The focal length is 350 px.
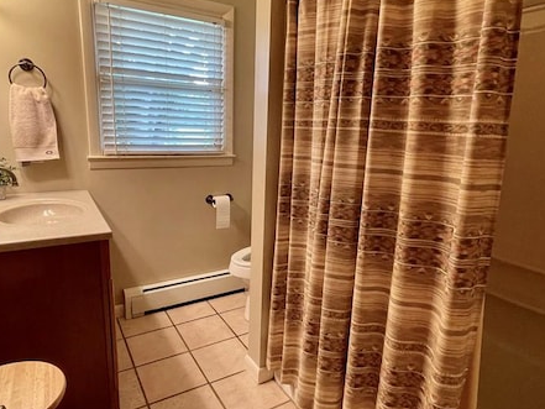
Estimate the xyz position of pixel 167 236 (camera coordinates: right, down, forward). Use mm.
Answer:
(-763, 234, 2610)

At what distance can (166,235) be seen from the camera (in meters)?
2.60

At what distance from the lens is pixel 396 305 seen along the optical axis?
1.06m

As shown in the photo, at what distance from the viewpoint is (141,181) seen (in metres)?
2.45

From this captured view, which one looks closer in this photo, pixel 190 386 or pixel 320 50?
pixel 320 50

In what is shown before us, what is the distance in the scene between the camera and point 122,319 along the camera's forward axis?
248 cm

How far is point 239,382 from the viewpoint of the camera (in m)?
1.90

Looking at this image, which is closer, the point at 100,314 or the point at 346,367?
the point at 346,367

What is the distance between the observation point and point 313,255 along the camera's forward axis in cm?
135

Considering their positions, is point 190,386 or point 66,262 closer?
point 66,262

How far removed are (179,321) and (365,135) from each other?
193 cm

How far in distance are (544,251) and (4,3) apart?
2.99 metres

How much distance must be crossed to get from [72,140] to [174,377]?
60.0 inches

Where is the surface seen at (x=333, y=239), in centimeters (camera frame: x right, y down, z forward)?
(22, 12, 125)

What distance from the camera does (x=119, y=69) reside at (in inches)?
88.5

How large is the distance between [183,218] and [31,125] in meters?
1.08

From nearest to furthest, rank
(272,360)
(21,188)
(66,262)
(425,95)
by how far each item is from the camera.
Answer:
(425,95)
(66,262)
(272,360)
(21,188)

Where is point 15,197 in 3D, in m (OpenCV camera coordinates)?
(-1.47, -0.04, 2.08)

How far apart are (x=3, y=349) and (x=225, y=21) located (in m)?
2.24

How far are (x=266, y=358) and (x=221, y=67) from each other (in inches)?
76.8

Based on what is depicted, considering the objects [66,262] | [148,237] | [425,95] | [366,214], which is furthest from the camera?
[148,237]

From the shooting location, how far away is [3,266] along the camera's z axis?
53.1 inches

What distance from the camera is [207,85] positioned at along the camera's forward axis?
2.53 metres
